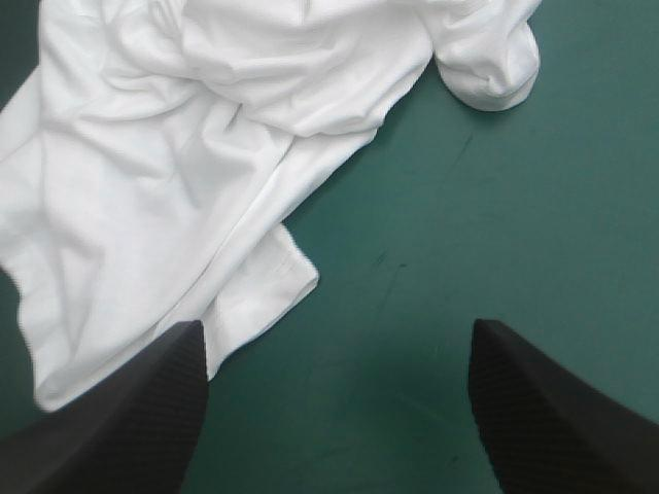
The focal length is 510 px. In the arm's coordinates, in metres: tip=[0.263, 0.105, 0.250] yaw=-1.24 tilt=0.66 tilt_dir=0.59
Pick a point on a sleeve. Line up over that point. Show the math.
Sleeve: pixel (495, 63)
Spot straight below the gripper: (387, 362)
Gap right in the picture ≈ 0.063 m
Gap up in the picture ≈ 0.163 m
Picture right, in the arm's axes = (cos(yaw), sin(yaw)) = (cos(-1.24), sin(-1.24)) = (0.325, -0.946)
Picture up, in the arm's axes = (-sin(yaw), cos(yaw)) = (0.946, 0.325)
Move = gap right × picture right + gap up × picture up = 0.063 × (0.325, -0.946) + 0.163 × (0.946, 0.325) = (0.175, -0.007) m
Target = tip + move = (0.263, 0.105) + (0.175, -0.007) = (0.438, 0.098) m
Distance to move = √(0.175² + (-0.007)²) = 0.175 m
Lined up to begin with (within 0.02 m)? 0.175 ≥ 0.02, so no
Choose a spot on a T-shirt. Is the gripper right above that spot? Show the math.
T-shirt: pixel (206, 154)
Spot straight below the gripper: (387, 362)
Gap right in the picture ≈ -0.110 m
Gap up in the picture ≈ 0.121 m
Picture right, in the arm's axes = (cos(yaw), sin(yaw)) = (cos(-1.24), sin(-1.24)) = (0.325, -0.946)
Picture up, in the arm's axes = (-sin(yaw), cos(yaw)) = (0.946, 0.325)
Move = gap right × picture right + gap up × picture up = -0.110 × (0.325, -0.946) + 0.121 × (0.946, 0.325) = (0.079, 0.143) m
Target = tip + move = (0.263, 0.105) + (0.079, 0.143) = (0.342, 0.248) m
Distance to move = √(0.079² + 0.143²) = 0.163 m
Lined up (within 0.02 m)? 0.163 ≥ 0.02, so no
